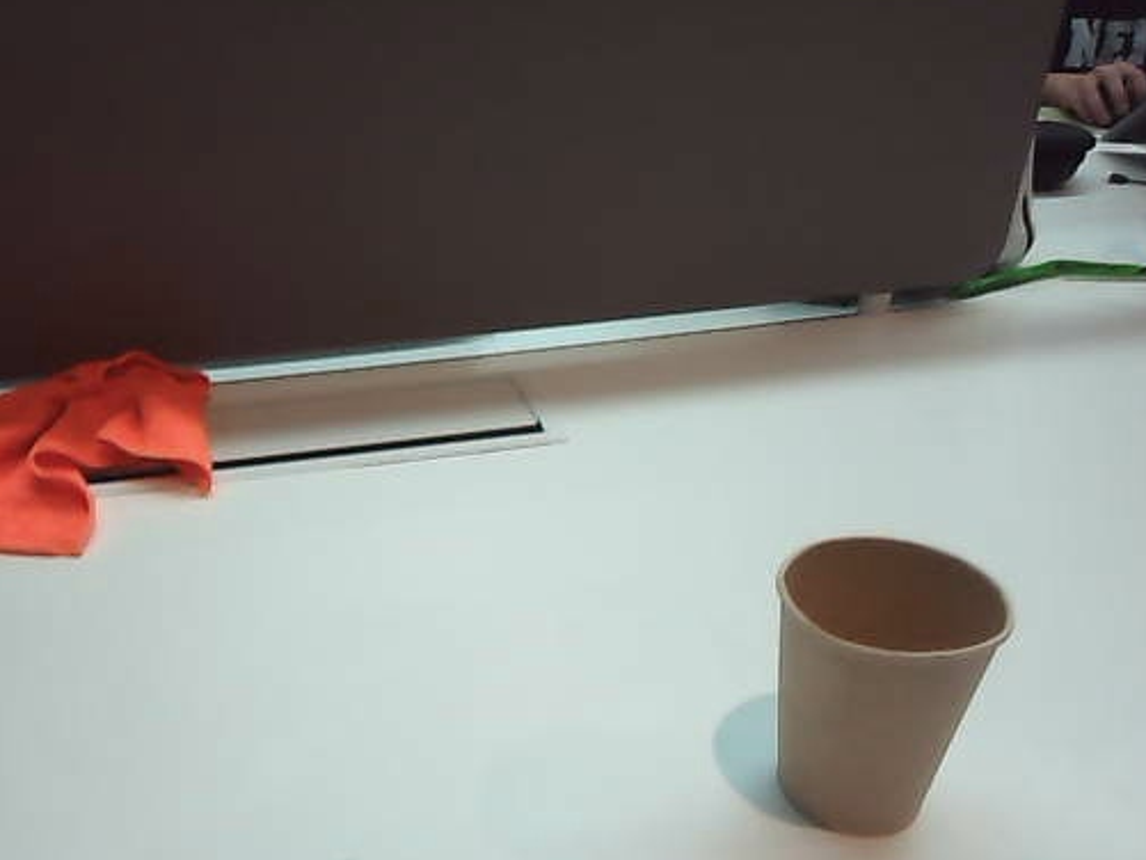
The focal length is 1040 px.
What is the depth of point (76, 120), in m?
0.63
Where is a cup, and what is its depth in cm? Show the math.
Position in the image: (897, 623)
Edges: (894, 540), (894, 831)
Span in pixels = 831 - 540 = 291 px
True span: about 10.6 cm
Depth = focal length * true span / span in pixels = 1040 * 10.6 / 291 = 37.9 cm
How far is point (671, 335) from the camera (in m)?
0.81
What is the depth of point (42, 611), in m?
0.52
